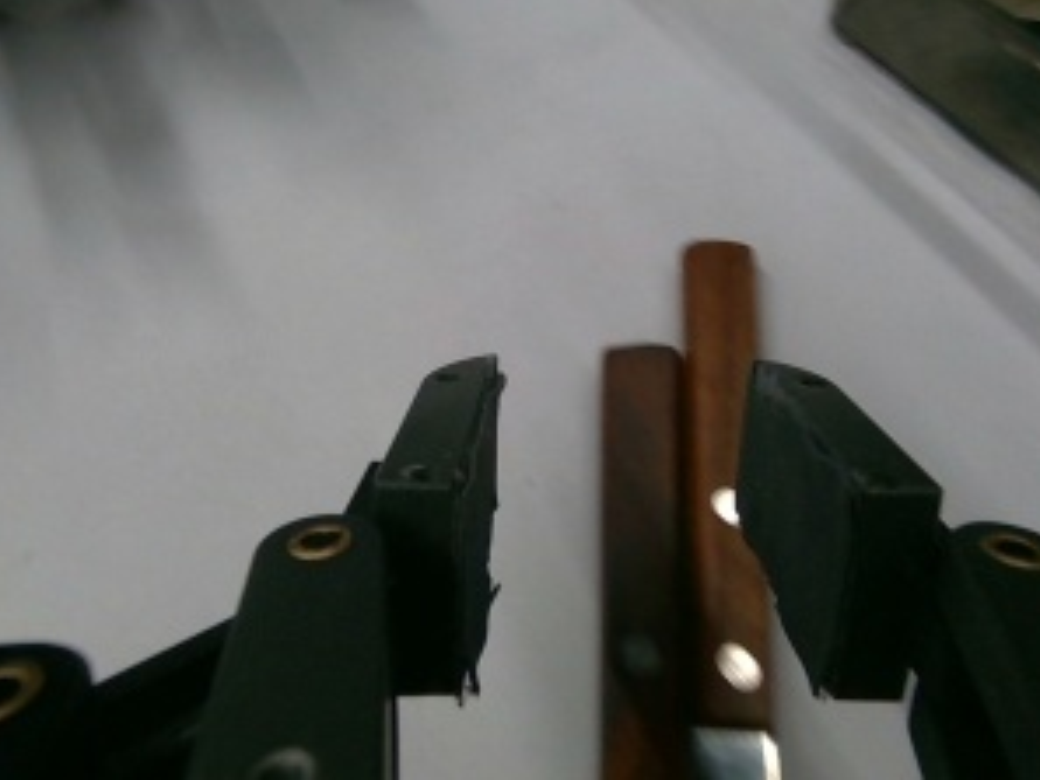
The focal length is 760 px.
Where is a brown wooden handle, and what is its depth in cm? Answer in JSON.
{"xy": [730, 589], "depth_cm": 12.9}
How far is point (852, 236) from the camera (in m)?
0.175
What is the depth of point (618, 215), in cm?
18.6
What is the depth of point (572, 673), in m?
0.135
